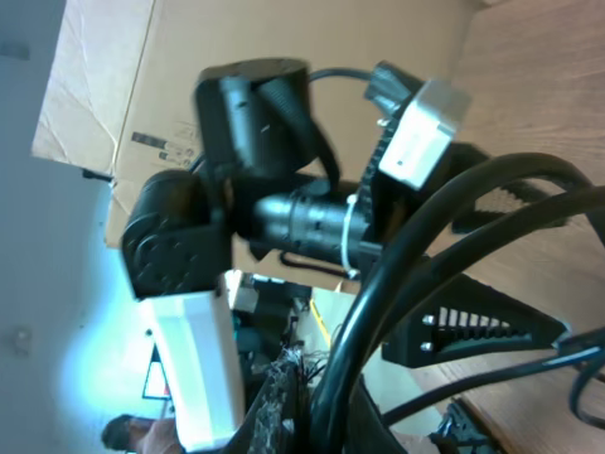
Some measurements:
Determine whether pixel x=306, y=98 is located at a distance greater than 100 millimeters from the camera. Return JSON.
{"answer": true}

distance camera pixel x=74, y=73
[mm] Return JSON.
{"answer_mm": 789}

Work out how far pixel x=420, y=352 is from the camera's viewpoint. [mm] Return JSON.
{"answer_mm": 208}

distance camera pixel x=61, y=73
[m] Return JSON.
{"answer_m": 0.785}

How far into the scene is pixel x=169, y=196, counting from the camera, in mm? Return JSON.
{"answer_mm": 260}

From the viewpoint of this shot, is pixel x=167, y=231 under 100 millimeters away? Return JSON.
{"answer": false}

